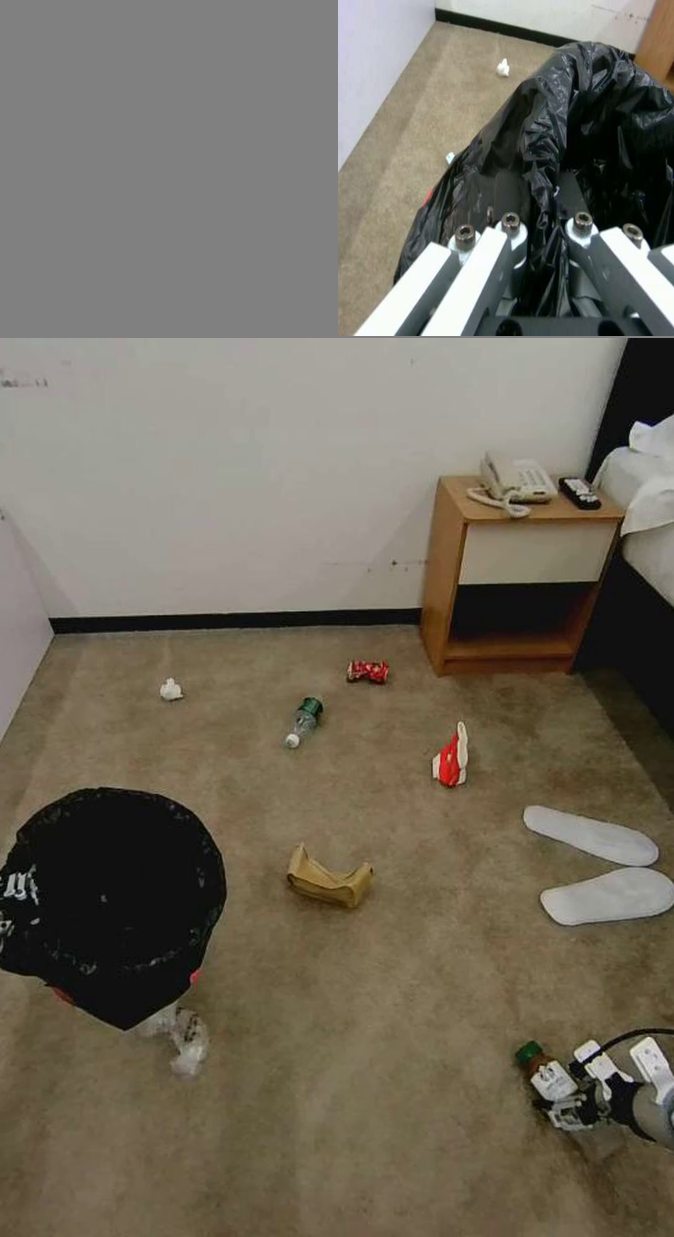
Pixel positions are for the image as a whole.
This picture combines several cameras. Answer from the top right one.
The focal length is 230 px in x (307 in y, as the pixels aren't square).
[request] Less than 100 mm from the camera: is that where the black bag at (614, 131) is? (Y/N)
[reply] N
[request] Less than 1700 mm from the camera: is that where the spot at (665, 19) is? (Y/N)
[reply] Y
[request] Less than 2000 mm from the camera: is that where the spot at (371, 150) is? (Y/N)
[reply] Y
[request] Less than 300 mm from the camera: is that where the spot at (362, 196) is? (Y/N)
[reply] N
